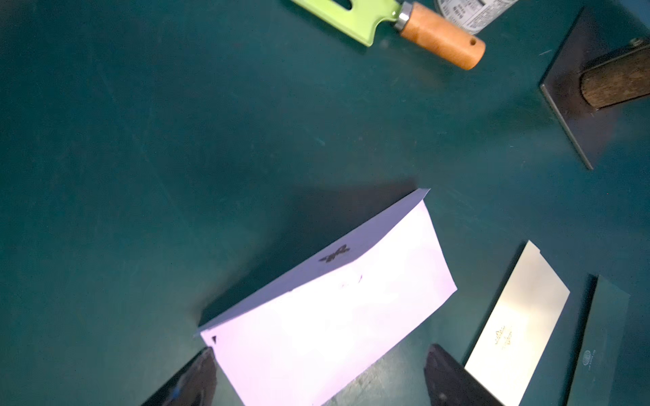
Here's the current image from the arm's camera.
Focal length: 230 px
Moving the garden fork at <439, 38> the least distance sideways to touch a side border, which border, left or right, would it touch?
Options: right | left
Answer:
right
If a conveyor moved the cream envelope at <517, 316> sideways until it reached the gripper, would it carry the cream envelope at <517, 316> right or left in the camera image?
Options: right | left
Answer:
left
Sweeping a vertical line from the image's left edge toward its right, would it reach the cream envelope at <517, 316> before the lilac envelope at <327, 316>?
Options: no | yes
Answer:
no
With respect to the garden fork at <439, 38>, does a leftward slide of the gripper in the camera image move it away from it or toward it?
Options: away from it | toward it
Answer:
away from it
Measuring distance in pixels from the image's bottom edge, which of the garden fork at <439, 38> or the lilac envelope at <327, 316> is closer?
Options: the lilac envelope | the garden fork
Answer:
the lilac envelope
